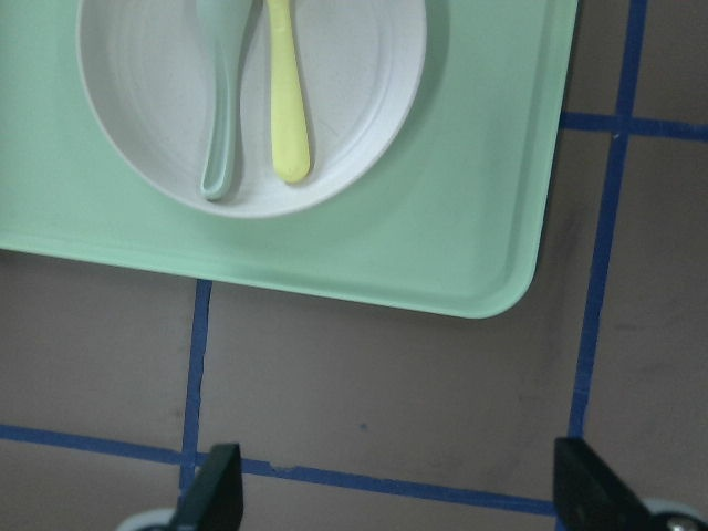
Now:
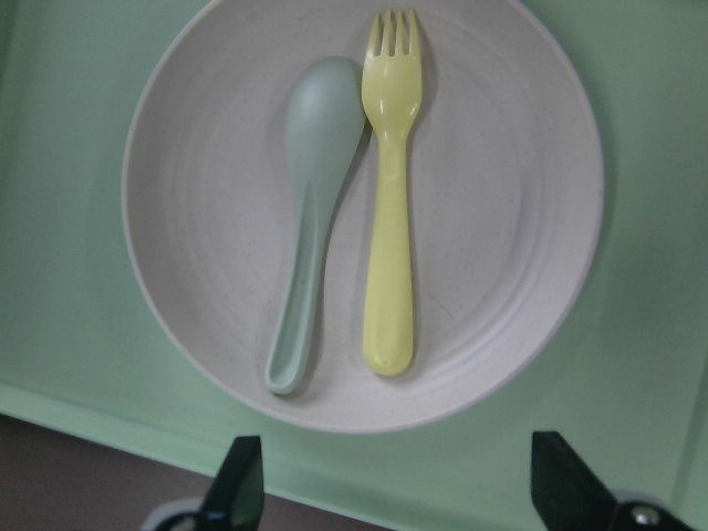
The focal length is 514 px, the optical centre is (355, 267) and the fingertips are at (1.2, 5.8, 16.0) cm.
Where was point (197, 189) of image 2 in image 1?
[136, 57]
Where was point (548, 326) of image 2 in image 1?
[398, 119]
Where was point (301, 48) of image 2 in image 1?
out of view
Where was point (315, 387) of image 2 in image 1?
[241, 196]
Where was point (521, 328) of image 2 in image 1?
[382, 129]
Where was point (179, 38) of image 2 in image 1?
out of view
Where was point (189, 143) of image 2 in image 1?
[126, 20]
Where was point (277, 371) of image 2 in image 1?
[209, 184]
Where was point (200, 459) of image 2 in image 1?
[161, 263]
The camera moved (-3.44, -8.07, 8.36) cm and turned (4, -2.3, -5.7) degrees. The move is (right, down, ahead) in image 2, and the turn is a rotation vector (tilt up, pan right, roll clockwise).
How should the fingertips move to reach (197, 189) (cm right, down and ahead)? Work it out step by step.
Same point in image 1: (136, 57)
Lens distortion: small
With the camera's turn undone = (136, 57) rotated by (-4, 2.3, 5.7) degrees = (185, 82)
Parallax in y = 82 − 189 = -107 px
Pixels from centre = 82 − 267 = -185 px
Depth = (focal length × move down − pixels from centre × move ahead) / parallax = (514 × (-8.07) − (-185) × 8.36) / (-107) = (-4147.98 − (-1546.6)) / (-107) = -2601.38 / (-107) = 24.3 cm
Right of the camera = (x − centre x) × depth / focal length = (197 − 355) × 24.3 / 514 = -7.5 cm
Down from the camera = (y − centre y) × depth / focal length = (189 − 267) × 24.3 / 514 = -3.7 cm
From the fingertips = (right, down, depth) − fingertips = (-7.5, -3.7, 24.3) − (1.2, 5.8, 16.0) = (-8.7, -9.5, 8.3) cm
Is that point where the fingertips would close? no
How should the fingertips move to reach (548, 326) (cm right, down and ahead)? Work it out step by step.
Same point in image 1: (398, 119)
Lens distortion: small
With the camera's turn undone = (398, 119) rotated by (-4, 2.3, 5.7) degrees = (430, 162)
Parallax in y = 162 − 326 = -164 px
Pixels from centre = 162 − 267 = -105 px
Depth = (focal length × move down − pixels from centre × move ahead) / parallax = (514 × (-8.07) − (-105) × 8.36) / (-164) = (-4147.98 − (-877.8)) / (-164) = -3270.18 / (-164) = 19.9 cm
Right of the camera = (x − centre x) × depth / focal length = (548 − 355) × 19.9 / 514 = 7.5 cm
Down from the camera = (y − centre y) × depth / focal length = (326 − 267) × 19.9 / 514 = 2.3 cm
From the fingertips = (right, down, depth) − fingertips = (7.5, 2.3, 19.9) − (1.2, 5.8, 16.0) = (6.3, -3.5, 3.9) cm
Is that point where the fingertips would close? no
